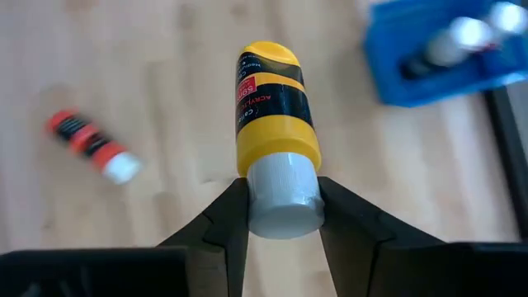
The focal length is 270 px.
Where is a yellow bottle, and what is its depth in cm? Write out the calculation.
Pixel: (277, 144)
Edge pixels: (237, 141), (316, 137)
Size in the image = √((316 - 237)² + (141 - 137)²) = 79 px
Actual size ≈ 3.2 cm
Distance from the camera = focal length × actual size / size in the image = 270 × 3.2 / 79 = 10.9 cm
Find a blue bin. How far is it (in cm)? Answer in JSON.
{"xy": [407, 20], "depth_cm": 31.0}
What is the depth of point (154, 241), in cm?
30.5
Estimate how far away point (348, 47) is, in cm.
33.5
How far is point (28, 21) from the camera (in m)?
0.318
